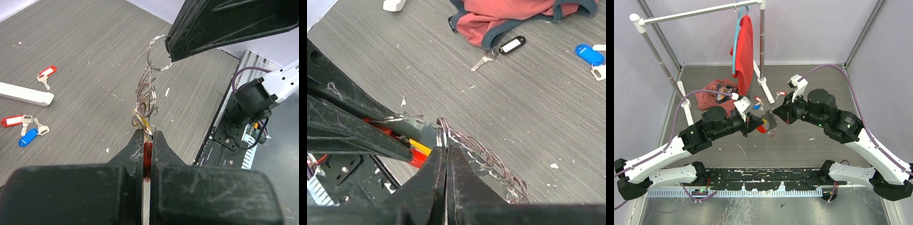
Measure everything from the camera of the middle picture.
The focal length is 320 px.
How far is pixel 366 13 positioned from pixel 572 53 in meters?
0.43

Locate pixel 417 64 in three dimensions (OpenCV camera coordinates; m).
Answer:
(-0.072, -0.087, 0.593)

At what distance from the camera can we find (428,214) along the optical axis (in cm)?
7.1

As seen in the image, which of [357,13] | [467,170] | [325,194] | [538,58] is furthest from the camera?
[357,13]

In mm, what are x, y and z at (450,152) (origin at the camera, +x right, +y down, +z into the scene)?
(-3, 16, 132)

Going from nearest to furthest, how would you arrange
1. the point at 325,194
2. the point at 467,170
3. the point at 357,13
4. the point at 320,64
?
the point at 467,170, the point at 320,64, the point at 325,194, the point at 357,13

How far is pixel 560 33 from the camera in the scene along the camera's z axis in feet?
1.72

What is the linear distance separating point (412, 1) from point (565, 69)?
0.34 m

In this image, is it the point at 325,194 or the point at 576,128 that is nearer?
the point at 576,128

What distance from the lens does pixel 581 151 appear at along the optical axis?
45.8cm

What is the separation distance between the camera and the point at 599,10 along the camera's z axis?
51.7 centimetres

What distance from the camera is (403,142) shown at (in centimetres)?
20.3

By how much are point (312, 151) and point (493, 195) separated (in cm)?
16.5

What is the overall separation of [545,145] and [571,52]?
0.15 metres

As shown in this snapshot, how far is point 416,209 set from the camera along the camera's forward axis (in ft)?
0.25

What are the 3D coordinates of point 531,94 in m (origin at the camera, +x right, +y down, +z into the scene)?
(0.118, -0.028, 0.508)

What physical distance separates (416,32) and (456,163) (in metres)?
0.54

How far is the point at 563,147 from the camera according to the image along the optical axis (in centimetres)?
46.7

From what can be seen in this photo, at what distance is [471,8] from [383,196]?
0.35 metres

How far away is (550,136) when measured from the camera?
18.80 inches

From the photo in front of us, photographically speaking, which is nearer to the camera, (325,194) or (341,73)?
(341,73)

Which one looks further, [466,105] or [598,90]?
[466,105]

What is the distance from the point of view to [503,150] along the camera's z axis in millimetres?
493
